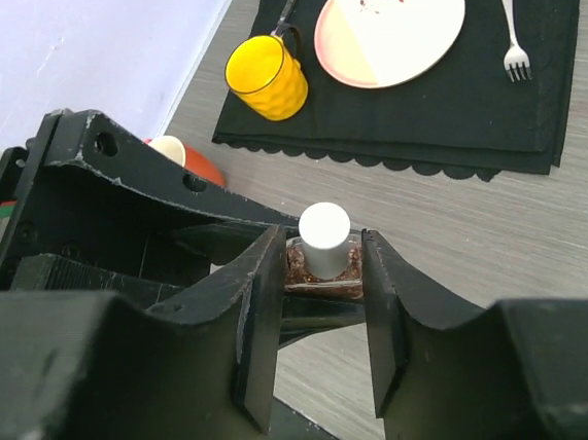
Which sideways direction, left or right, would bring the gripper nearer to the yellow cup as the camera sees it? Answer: Left
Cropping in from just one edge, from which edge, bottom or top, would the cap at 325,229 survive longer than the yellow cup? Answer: Top
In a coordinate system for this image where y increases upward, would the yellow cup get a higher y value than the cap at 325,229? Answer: Yes
